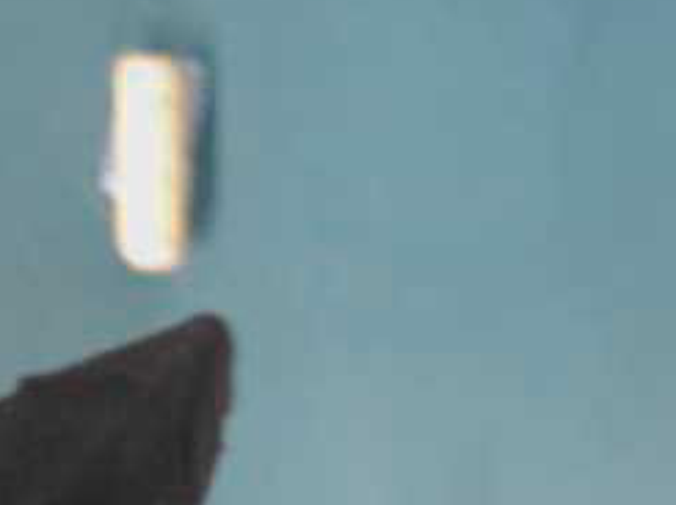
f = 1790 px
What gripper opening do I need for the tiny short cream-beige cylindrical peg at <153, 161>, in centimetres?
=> About 1.0cm
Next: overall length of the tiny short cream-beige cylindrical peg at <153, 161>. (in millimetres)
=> About 27mm
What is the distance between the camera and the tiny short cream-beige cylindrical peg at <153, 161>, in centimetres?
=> About 22.0cm
